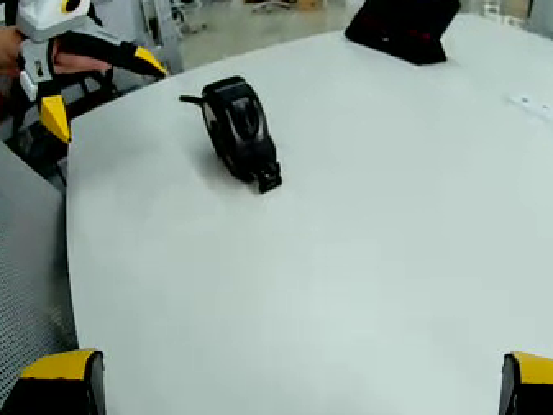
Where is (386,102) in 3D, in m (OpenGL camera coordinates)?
(0.132, 0.126, -0.391)

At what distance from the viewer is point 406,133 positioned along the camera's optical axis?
33.7cm

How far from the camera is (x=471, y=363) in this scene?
0.165 metres

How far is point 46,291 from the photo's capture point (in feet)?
0.851

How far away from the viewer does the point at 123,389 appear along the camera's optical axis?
0.595ft

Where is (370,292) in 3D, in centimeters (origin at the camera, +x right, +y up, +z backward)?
(5.9, -5.6, -21.4)

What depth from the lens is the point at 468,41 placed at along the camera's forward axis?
0.548 m

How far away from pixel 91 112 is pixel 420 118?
521mm

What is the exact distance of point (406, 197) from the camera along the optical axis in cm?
27.0

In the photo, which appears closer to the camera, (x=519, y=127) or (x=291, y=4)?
(x=519, y=127)

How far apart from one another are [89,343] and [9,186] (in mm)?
201

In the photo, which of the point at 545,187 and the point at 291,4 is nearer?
the point at 545,187

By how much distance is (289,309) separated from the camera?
21.4 centimetres

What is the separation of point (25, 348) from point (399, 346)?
0.856 ft

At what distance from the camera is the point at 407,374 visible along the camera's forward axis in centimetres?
17.0

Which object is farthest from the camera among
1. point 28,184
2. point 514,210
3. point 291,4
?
point 291,4

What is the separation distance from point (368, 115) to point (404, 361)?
0.277 meters

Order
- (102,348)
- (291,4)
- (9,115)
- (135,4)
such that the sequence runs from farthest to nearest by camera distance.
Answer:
(291,4) → (135,4) → (9,115) → (102,348)

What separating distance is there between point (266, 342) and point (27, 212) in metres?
0.283

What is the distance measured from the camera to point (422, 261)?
224 mm

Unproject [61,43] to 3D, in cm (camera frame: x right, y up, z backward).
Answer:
(-25.0, 18.0, -30.8)

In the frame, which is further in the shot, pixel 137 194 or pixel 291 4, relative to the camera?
pixel 291 4

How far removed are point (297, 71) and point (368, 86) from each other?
0.121m
